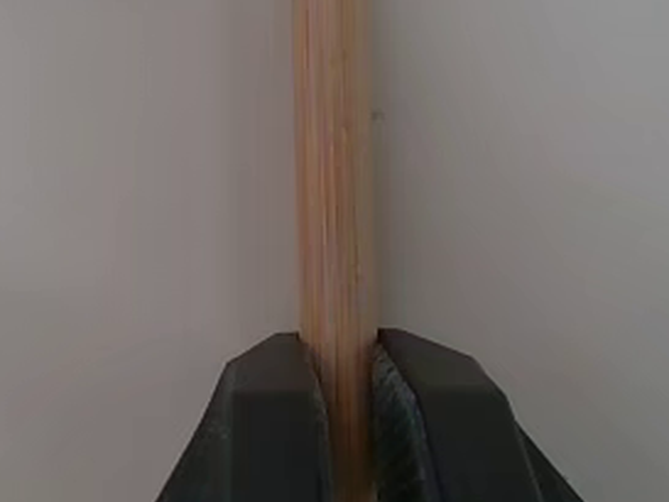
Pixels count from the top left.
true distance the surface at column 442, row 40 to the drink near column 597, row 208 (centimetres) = No drink in view
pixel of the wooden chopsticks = column 324, row 64
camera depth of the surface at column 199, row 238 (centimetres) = 10.4
